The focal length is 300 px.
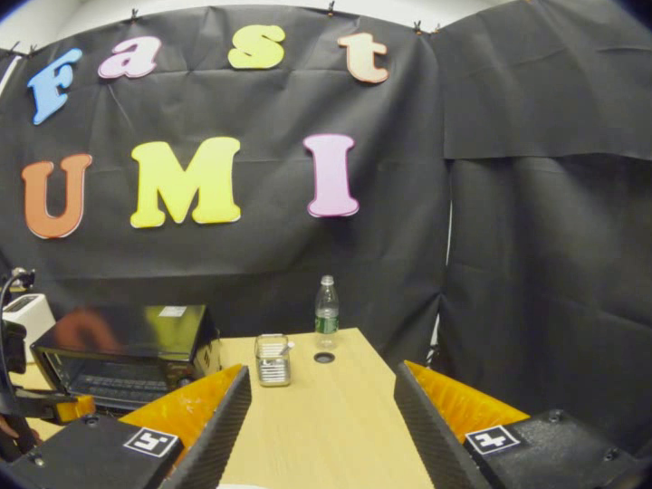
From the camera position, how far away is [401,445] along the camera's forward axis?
14.78 inches

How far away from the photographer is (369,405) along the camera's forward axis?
0.50 meters

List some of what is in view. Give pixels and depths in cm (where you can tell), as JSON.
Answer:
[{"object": "oven", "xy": [126, 355], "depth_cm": 34.2}, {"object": "glass jar", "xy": [273, 359]}, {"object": "bottle", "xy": [328, 313], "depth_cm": 73.2}]

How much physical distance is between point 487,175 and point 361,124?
0.47 m

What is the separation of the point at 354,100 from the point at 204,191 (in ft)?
2.08

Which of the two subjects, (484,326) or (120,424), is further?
(484,326)

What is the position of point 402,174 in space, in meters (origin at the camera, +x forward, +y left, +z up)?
(0.992, -0.276, 0.289)

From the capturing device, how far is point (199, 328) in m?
0.48

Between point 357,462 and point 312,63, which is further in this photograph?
point 312,63

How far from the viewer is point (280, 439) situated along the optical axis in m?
0.40

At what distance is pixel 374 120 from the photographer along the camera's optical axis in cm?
92.5

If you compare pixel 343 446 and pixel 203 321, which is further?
pixel 203 321

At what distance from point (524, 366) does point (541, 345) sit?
0.10m

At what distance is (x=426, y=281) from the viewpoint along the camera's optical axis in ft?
3.48

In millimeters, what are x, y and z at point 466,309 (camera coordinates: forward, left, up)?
(945, -518, -262)

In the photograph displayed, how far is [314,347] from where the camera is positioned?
73.6 cm

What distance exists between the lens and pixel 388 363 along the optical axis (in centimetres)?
107.9

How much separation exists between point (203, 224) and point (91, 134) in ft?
1.78
